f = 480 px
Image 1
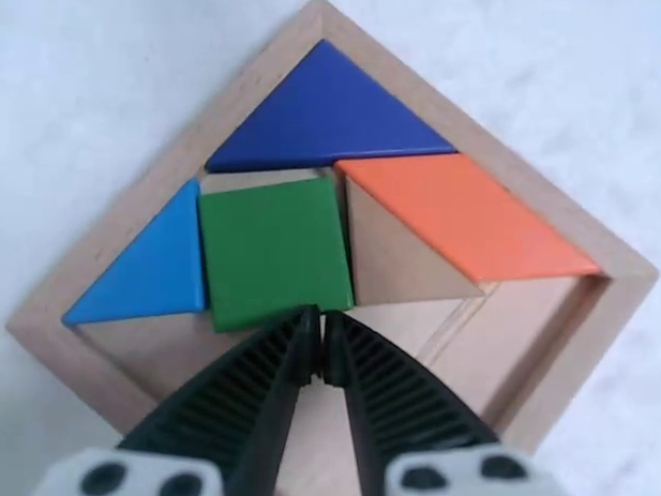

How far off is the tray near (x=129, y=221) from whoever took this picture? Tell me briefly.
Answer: The tray near (x=129, y=221) is at a depth of 122 millimeters.
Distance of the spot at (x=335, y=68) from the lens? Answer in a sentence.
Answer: By my estimate, the spot at (x=335, y=68) is 128 millimeters from the camera.
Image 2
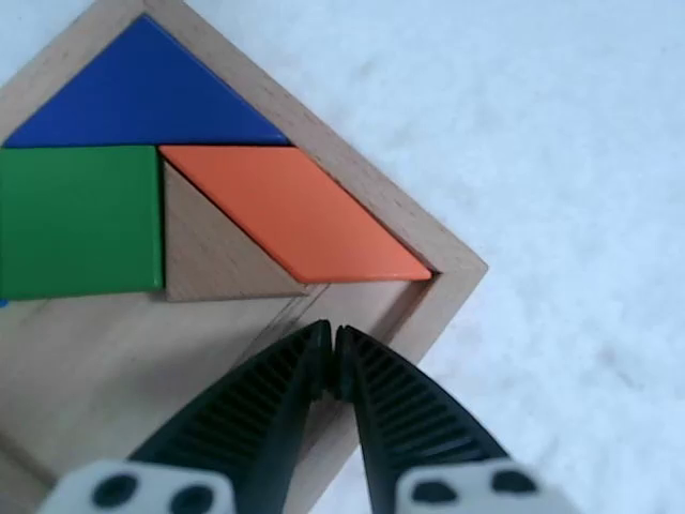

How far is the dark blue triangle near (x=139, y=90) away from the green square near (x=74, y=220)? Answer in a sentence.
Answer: The green square near (x=74, y=220) lies at a distance from the dark blue triangle near (x=139, y=90) of about 34 millimeters.
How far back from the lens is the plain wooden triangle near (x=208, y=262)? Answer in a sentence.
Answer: Measured from the camera, the plain wooden triangle near (x=208, y=262) is 115 millimeters away.
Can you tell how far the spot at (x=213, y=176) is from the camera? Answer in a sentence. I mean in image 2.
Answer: The camera sees the spot at (x=213, y=176) at a depth of 116 millimeters.
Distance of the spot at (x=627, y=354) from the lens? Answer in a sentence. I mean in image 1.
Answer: In camera coordinates, the spot at (x=627, y=354) has a depth of 128 millimeters.
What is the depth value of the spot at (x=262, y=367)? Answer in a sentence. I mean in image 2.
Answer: The distance between the lens and the spot at (x=262, y=367) is 102 millimeters.
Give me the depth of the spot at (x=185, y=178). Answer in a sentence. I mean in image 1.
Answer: From the lens, the spot at (x=185, y=178) is about 124 millimeters away.
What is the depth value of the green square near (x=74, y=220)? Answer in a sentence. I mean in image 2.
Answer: The green square near (x=74, y=220) lies at roughly 109 millimeters from the camera.
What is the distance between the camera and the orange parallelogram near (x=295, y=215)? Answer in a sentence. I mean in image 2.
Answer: The picture puts the orange parallelogram near (x=295, y=215) at a depth of 118 millimeters.
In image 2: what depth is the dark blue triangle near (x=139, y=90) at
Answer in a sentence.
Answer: The dark blue triangle near (x=139, y=90) appears at a camera distance of 115 millimeters.
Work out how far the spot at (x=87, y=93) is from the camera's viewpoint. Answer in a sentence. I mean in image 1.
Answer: From the lens, the spot at (x=87, y=93) is about 130 millimeters away.
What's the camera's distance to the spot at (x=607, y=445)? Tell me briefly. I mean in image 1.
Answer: The spot at (x=607, y=445) is at a depth of 125 millimeters.
